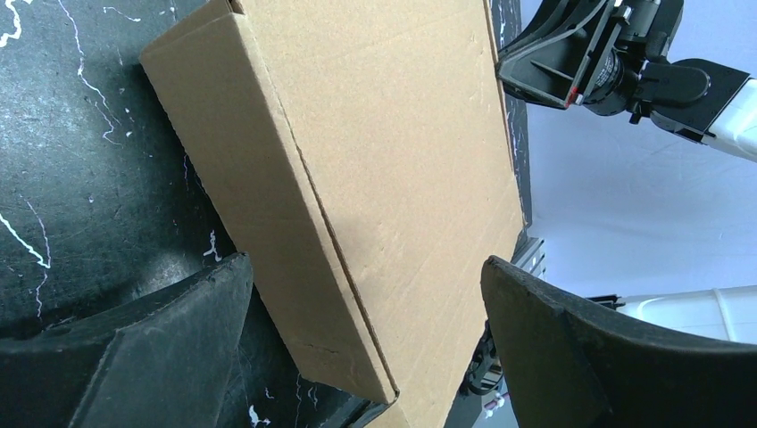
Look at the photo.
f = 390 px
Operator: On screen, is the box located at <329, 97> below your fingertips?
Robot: no
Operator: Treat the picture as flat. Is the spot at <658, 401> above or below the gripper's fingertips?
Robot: below
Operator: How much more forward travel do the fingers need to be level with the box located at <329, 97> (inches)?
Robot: about 1.9 inches
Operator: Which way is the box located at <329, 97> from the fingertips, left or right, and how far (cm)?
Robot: left: 1.4 centimeters
